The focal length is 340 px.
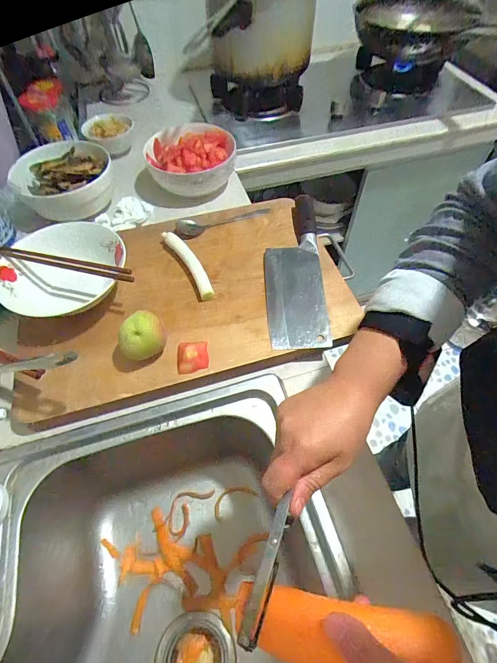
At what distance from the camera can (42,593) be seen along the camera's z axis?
0.477 m

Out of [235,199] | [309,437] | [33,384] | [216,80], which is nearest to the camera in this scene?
[309,437]

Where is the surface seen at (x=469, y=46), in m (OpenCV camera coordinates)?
(0.530, -0.682, 0.818)

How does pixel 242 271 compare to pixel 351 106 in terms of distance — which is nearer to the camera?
pixel 242 271

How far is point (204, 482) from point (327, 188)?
78.0 cm

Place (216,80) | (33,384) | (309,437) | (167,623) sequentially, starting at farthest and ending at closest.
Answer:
1. (216,80)
2. (167,623)
3. (33,384)
4. (309,437)

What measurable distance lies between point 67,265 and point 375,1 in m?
0.932

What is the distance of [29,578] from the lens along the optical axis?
0.477m

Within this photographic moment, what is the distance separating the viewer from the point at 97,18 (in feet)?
2.807

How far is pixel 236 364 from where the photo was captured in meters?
0.459

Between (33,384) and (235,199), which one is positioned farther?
(235,199)

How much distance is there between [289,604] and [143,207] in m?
0.650

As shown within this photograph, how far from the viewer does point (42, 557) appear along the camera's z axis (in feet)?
1.618

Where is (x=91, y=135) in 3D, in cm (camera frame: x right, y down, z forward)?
(-33.7, -42.2, 74.3)

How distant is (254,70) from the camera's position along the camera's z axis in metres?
0.920

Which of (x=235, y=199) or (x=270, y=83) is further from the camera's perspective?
(x=270, y=83)

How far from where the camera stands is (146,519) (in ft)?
1.812

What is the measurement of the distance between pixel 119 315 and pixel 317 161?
57.4cm

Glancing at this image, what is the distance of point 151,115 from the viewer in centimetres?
99.1

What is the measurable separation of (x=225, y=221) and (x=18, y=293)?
33.8cm

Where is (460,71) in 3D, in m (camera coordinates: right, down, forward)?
(0.536, -0.657, 0.866)

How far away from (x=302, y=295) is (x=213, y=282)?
0.455ft

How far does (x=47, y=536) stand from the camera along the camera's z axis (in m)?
0.503
